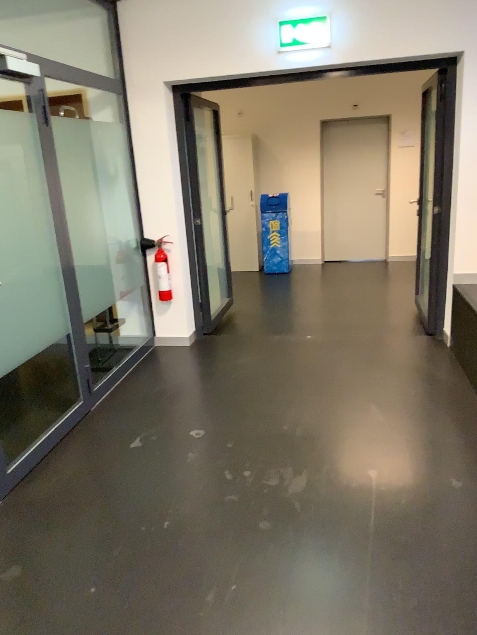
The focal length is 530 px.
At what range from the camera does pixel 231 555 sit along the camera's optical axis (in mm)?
2025

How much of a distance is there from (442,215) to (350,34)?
1.46 m

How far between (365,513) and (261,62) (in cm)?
300

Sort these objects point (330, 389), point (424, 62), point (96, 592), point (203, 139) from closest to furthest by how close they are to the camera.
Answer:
1. point (96, 592)
2. point (330, 389)
3. point (424, 62)
4. point (203, 139)

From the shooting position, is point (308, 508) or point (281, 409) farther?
point (281, 409)

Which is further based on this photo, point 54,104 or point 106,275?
point 106,275

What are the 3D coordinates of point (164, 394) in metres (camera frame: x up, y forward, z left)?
(-0.56, 3.52, 0.49)

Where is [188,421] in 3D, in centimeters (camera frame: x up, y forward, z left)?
(-66, 312, 29)

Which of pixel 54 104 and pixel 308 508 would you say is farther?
pixel 54 104

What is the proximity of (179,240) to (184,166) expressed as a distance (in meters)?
0.58

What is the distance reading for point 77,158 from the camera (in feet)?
12.8

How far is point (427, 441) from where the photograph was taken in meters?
2.72

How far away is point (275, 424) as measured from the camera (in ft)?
9.89

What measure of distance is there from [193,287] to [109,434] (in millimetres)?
1701

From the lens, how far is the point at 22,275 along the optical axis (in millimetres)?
2680

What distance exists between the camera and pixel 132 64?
3887 mm

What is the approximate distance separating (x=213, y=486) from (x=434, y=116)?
9.96 feet

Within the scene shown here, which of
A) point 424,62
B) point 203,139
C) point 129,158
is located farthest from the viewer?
point 203,139

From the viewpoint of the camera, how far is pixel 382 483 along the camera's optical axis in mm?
2396

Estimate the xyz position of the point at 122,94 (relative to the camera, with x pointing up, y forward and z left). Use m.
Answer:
(1.62, 3.95, 0.87)

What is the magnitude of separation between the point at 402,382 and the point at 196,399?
4.40 ft

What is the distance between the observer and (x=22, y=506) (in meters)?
2.42

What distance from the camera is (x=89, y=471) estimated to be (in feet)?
8.73
